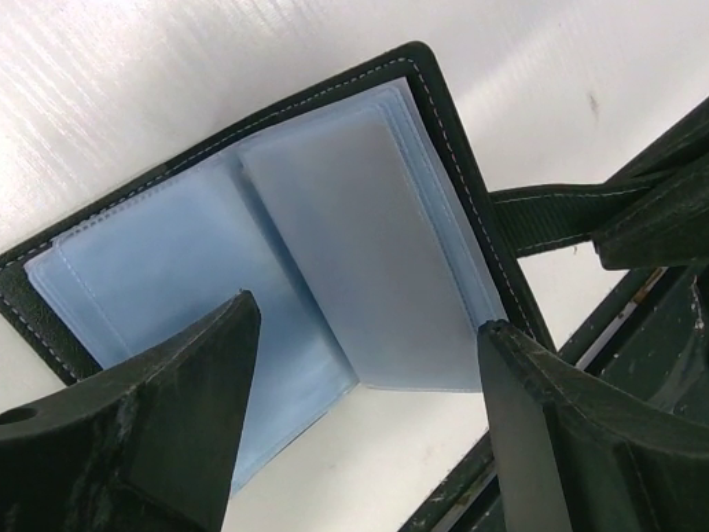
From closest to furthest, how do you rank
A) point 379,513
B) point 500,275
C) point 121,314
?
point 500,275 < point 121,314 < point 379,513

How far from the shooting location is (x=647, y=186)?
4.43 inches

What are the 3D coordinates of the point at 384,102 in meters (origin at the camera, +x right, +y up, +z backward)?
(0.007, 0.038, -0.126)

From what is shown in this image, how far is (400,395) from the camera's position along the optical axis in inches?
8.54

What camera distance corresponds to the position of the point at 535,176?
9.03 inches

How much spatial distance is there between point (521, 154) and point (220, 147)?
0.12 m

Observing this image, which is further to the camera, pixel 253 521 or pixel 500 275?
pixel 253 521

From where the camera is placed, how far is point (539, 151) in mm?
228

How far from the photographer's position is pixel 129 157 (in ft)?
0.53

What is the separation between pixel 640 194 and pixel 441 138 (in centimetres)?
4.7

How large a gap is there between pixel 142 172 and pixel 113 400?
93mm

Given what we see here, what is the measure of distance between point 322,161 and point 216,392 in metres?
0.07

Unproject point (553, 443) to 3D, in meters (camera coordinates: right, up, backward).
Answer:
(0.031, -0.028, -0.082)

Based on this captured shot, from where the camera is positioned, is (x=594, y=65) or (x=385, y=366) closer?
(x=385, y=366)

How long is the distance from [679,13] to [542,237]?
0.20 meters

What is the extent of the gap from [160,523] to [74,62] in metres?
0.12

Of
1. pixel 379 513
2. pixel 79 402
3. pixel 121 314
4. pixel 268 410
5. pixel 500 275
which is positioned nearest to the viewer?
pixel 79 402

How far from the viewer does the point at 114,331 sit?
6.24 inches

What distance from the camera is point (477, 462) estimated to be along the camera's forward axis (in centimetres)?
25.8

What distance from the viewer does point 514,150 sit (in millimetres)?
222

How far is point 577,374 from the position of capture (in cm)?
9.7

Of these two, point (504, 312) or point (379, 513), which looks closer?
point (504, 312)

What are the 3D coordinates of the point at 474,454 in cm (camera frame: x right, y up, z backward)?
(5.8, -9.0, -25.4)
